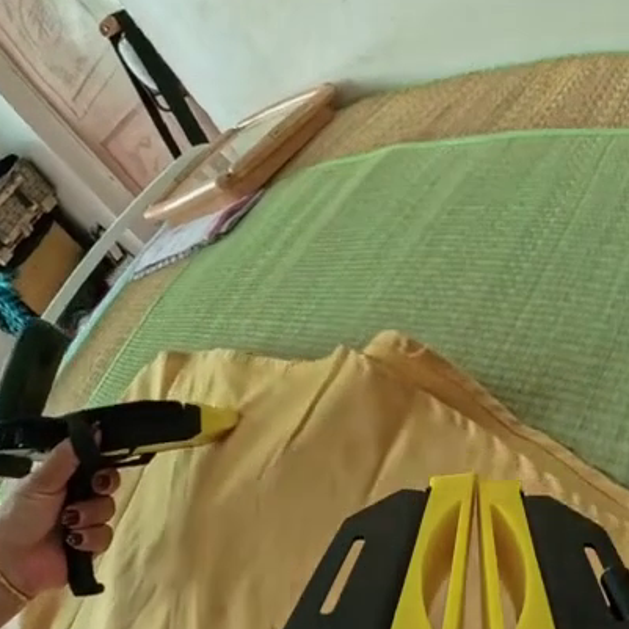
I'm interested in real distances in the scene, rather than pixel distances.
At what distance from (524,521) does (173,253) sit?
82.9 cm

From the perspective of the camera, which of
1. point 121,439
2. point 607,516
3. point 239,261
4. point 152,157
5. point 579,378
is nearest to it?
point 607,516

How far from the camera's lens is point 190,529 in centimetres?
30.7

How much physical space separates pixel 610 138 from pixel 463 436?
1.180 feet

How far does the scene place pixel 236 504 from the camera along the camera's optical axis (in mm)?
269

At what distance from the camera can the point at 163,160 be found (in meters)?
1.647

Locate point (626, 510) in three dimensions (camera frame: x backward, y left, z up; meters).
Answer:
(-0.145, -0.137, -0.079)

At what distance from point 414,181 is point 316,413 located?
335 mm

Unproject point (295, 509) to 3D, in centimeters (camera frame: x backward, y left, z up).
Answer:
(-24.1, 1.5, -10.8)

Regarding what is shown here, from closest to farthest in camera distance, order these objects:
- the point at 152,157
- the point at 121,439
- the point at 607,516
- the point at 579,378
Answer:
1. the point at 607,516
2. the point at 579,378
3. the point at 121,439
4. the point at 152,157

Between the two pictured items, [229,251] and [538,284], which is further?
[229,251]

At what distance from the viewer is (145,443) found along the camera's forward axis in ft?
0.967

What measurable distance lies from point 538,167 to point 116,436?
16.46 inches

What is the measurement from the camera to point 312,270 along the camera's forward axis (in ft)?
1.599

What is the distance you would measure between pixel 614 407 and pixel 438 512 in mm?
164

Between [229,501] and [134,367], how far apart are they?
1.360 feet

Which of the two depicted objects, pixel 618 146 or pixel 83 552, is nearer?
pixel 83 552

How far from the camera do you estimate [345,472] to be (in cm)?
23.8

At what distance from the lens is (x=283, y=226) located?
0.625m

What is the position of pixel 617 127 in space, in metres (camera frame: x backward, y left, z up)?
(-0.386, -0.280, 0.223)

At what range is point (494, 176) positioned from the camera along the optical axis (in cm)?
42.3

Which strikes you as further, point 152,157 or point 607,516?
point 152,157

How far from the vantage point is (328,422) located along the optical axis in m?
0.254
